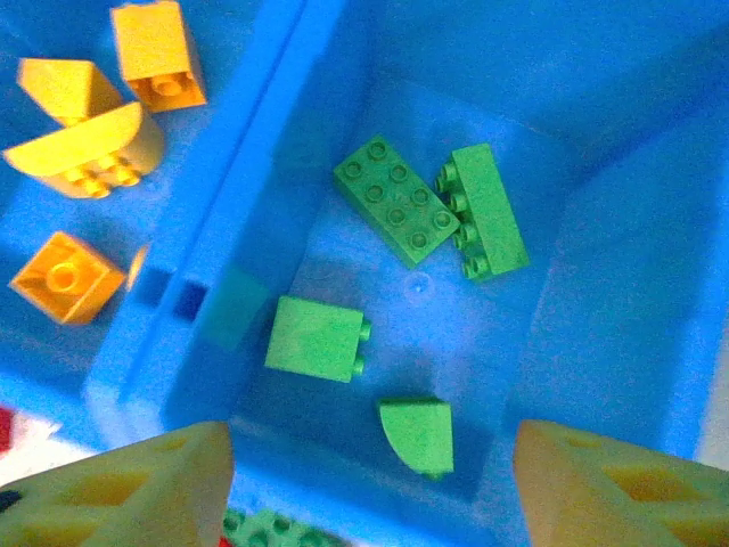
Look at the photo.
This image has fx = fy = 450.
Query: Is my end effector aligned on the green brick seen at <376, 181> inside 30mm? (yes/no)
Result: Yes.
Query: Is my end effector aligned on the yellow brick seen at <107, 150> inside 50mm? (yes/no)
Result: No.
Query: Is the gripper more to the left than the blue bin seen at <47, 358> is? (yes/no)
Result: No.
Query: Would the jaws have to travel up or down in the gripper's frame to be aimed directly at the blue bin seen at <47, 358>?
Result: down
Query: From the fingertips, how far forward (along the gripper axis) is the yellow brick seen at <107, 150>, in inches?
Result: 6
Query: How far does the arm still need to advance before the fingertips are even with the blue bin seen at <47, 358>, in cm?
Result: 10
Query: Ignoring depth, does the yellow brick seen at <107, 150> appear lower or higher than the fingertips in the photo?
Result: Higher.
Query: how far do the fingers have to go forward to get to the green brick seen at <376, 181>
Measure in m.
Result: 0.15
